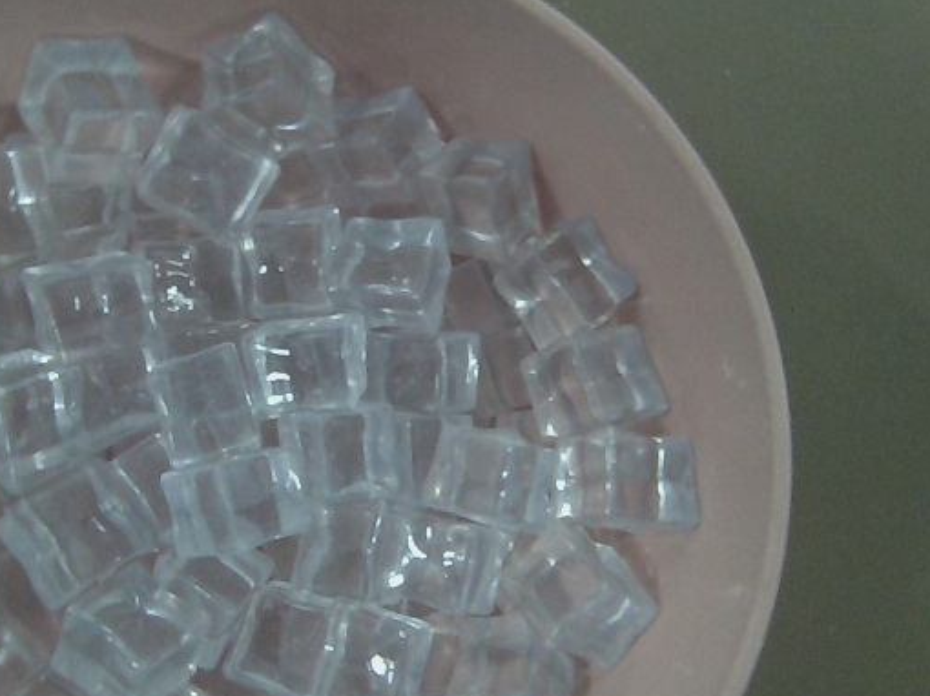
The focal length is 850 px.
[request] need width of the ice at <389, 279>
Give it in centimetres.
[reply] about 2.9 centimetres
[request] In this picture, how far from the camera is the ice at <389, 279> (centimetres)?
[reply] about 21.5 centimetres
